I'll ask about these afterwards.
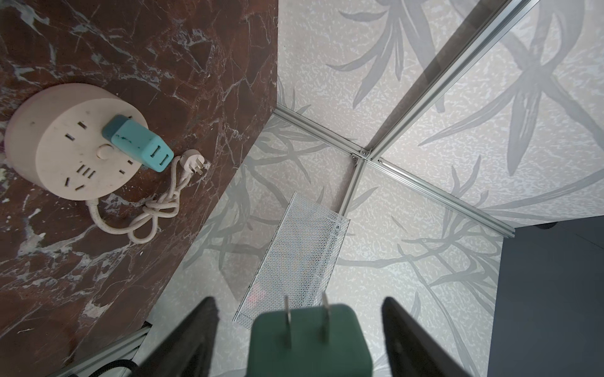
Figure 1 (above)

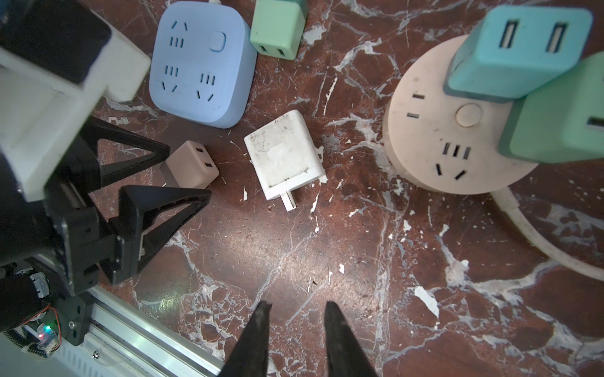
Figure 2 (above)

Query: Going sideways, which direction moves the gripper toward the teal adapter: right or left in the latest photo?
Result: Right
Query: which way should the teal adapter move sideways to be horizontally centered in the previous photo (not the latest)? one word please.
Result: Right
